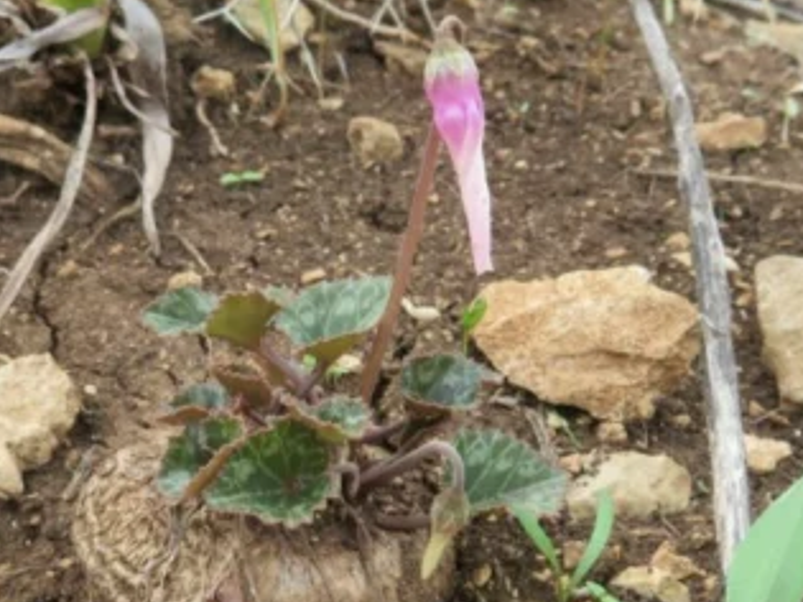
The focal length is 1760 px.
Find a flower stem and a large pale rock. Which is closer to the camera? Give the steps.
Flower stem: pixel (401, 269), depth ≈ 32.0 cm
Large pale rock: pixel (592, 340), depth ≈ 38.6 cm
Depths: 32.0 < 38.6
Answer: flower stem
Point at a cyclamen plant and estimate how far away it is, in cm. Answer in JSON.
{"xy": [309, 404], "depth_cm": 32.9}
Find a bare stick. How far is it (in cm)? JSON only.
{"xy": [21, 264], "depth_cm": 40.1}
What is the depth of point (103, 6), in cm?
44.4
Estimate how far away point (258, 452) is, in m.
0.32
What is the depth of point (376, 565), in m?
0.33
